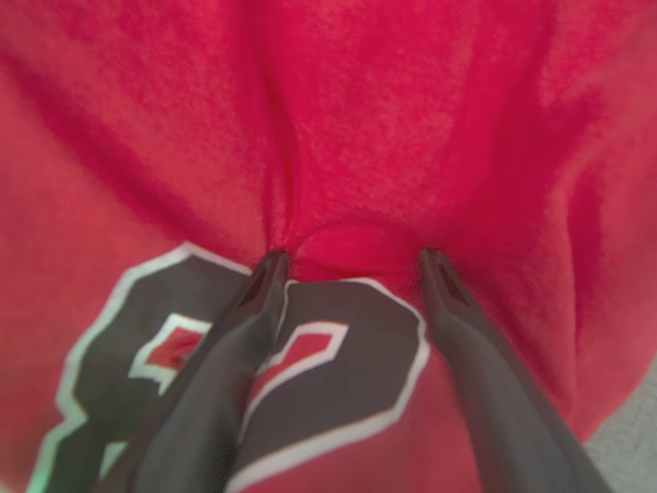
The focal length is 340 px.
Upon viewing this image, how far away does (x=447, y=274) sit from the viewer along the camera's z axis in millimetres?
87

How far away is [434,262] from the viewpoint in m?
0.09

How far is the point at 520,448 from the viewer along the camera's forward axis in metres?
0.05

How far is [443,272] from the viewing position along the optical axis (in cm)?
8.8
